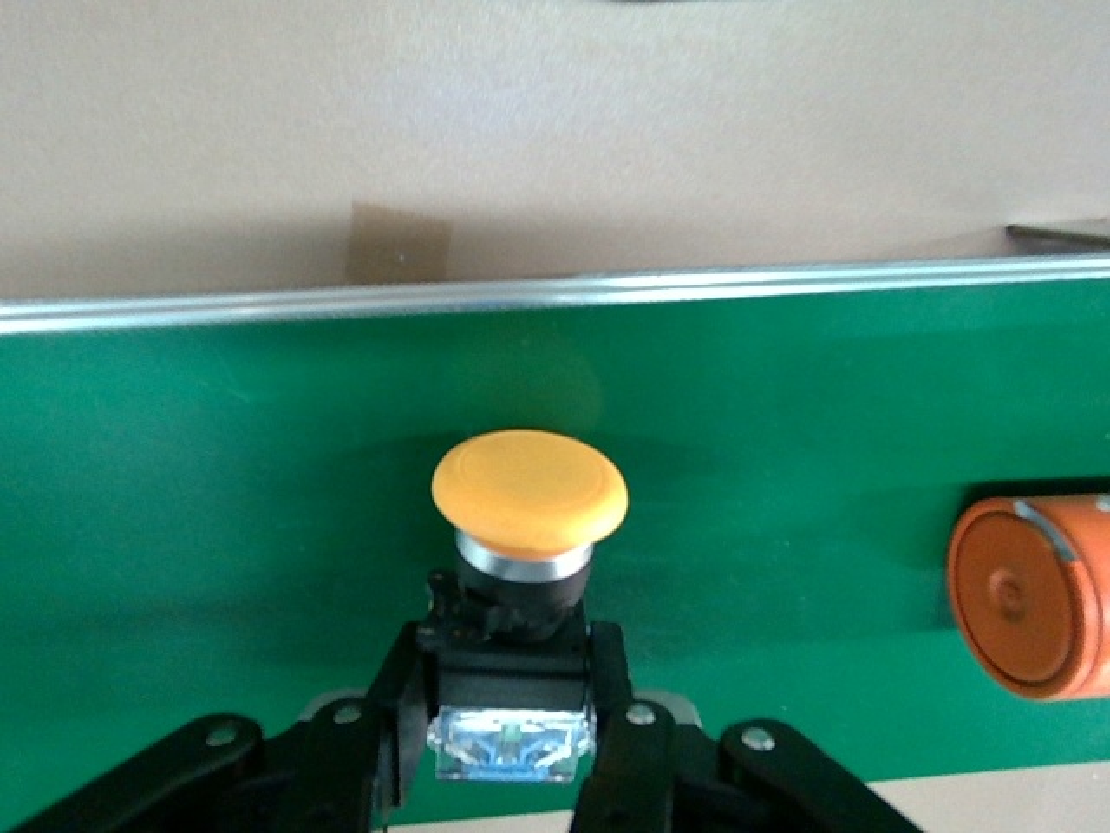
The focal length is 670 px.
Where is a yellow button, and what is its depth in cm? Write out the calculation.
Location: (533, 495)
Edges: (432, 495), (626, 495)
Size in the image = 626 - 432 = 194 px
Physical size ~ 3.9 cm
Depth = focal length * physical size / size in the image = 670 * 3.9 / 194 = 13.5 cm
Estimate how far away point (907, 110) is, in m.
0.195
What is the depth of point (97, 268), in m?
0.196
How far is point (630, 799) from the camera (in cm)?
8.9
